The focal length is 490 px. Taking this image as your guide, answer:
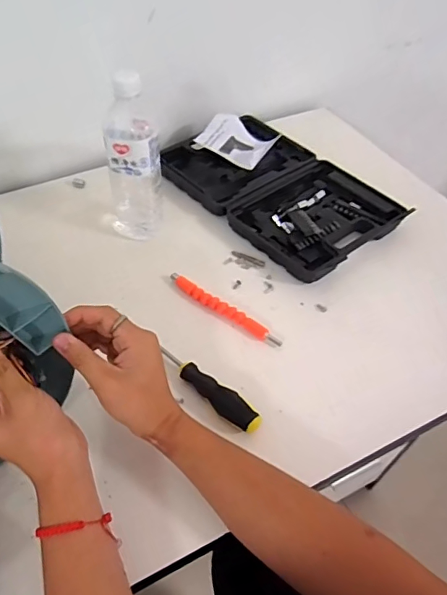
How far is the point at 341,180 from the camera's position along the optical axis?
776mm

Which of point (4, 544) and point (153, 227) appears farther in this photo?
point (153, 227)

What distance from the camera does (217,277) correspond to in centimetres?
65.6

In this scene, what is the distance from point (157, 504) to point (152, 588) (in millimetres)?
691

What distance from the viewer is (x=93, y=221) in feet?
2.36

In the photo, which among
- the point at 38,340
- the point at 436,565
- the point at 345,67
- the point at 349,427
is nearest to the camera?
the point at 38,340

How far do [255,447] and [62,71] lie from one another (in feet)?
2.14

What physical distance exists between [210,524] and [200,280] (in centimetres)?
31.7

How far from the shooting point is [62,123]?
0.77m

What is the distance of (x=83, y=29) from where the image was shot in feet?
2.67

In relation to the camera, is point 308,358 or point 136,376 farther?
point 308,358

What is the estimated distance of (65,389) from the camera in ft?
1.46

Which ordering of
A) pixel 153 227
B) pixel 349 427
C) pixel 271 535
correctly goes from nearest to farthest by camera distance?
pixel 271 535, pixel 349 427, pixel 153 227

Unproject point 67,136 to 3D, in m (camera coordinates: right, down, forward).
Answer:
(-0.244, -0.249, 0.773)

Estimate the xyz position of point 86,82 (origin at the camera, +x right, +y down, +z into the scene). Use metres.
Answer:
(-0.221, -0.340, 0.803)

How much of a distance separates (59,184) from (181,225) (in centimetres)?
20.9

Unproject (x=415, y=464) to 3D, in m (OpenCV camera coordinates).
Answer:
(0.490, 0.431, 1.253)

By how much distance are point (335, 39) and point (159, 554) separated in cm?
95.4

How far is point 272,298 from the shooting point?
25.00 inches

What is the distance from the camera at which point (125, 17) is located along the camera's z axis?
33.06 inches

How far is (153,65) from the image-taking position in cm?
86.8

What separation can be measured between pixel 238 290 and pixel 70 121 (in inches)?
15.53

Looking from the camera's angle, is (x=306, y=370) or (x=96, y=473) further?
(x=306, y=370)
